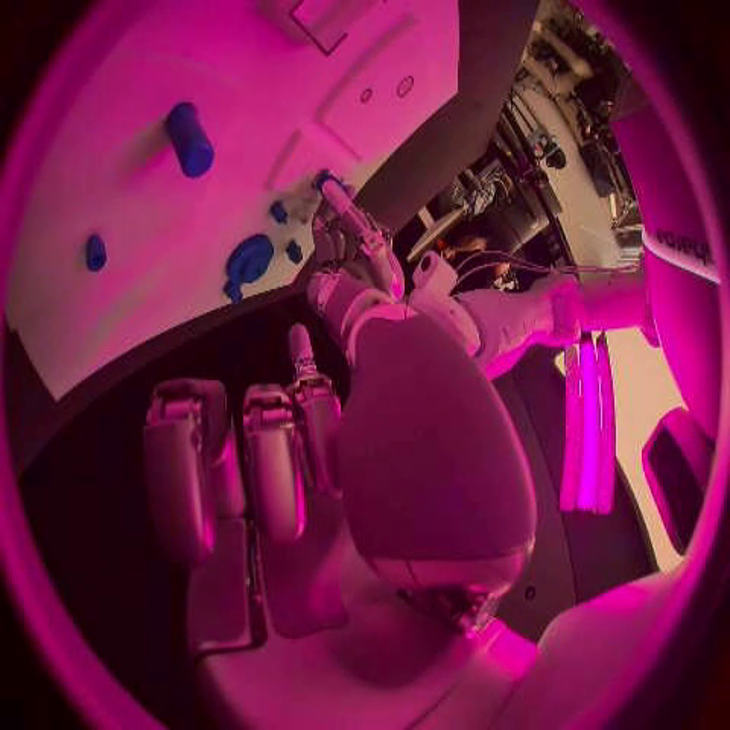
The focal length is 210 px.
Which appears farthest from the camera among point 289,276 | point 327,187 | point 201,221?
point 289,276

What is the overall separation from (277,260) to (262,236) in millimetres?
79

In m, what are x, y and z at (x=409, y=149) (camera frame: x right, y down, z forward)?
(0.076, -0.265, 0.246)

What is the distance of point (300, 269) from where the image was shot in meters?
0.36

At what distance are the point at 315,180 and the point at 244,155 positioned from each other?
3.57 inches

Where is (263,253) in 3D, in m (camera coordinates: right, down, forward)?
(-0.110, -0.101, 0.206)

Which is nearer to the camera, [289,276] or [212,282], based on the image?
[212,282]

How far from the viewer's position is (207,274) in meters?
0.17

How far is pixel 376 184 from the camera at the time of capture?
0.28 m

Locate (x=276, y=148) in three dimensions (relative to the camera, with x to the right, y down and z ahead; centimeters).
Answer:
(-6.8, -13.9, 12.1)

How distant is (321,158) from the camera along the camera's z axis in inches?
6.41

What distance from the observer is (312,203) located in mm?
215

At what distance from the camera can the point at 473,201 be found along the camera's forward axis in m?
1.05

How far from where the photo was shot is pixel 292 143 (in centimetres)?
12.8

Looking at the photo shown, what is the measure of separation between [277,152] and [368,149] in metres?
0.12

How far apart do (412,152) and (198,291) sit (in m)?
0.35

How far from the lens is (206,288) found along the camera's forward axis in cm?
18.8

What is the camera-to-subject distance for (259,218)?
175 mm

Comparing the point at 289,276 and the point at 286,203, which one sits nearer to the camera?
the point at 286,203

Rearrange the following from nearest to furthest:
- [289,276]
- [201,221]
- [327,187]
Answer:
[201,221], [327,187], [289,276]

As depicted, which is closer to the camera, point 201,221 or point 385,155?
point 201,221

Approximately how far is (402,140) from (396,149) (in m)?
0.02

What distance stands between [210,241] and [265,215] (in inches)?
2.39
